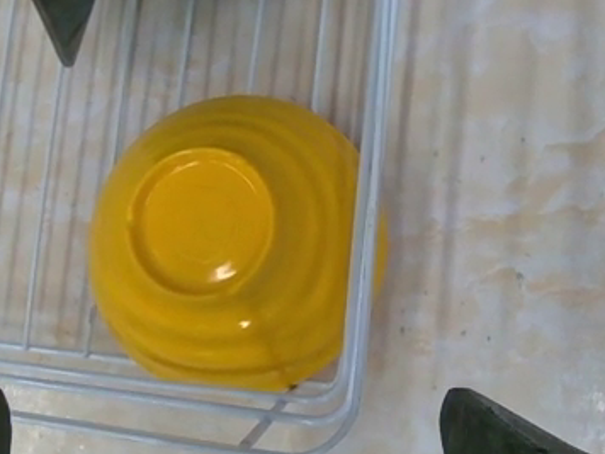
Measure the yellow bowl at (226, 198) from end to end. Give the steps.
Actual size ≈ 11.4 cm
Opposite edges: (209, 383), (233, 98)
Size in the image = sqrt((233 - 209)^2 + (383 - 98)^2) = 286 px
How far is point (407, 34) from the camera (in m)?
0.33
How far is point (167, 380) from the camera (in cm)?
30.0
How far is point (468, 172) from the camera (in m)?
0.31
